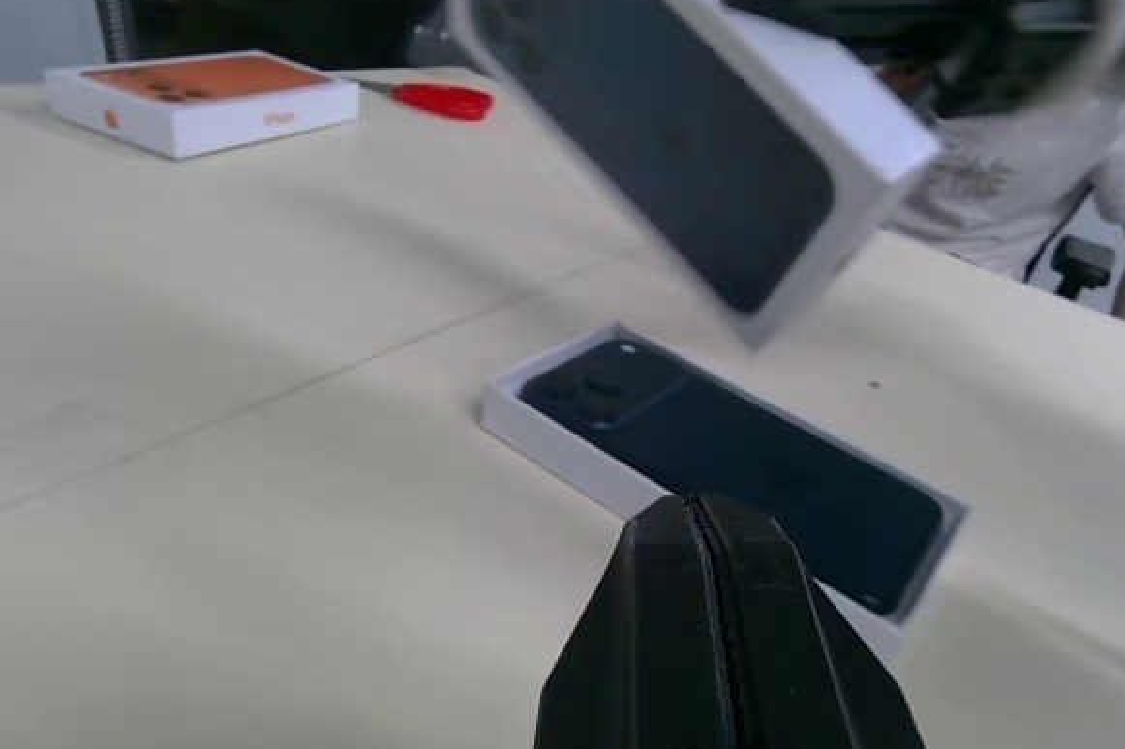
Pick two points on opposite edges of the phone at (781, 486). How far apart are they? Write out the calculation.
Actual size: about 15.8 cm
Opposite edges: (557, 367), (932, 566)
Size in pixels = sqrt((932 - 557)^2 + (566 - 367)^2) = 425 px
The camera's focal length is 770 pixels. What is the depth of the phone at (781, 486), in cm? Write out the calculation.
Depth = focal length * actual size / size in pixels = 770 * 15.8 / 425 = 28.6 cm
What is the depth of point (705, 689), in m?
0.060
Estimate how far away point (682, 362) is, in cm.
33.6
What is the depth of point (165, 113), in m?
0.456
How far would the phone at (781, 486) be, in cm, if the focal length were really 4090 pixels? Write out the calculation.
Depth = focal length * actual size / size in pixels = 4090 * 15.8 / 425 = 152.1 cm
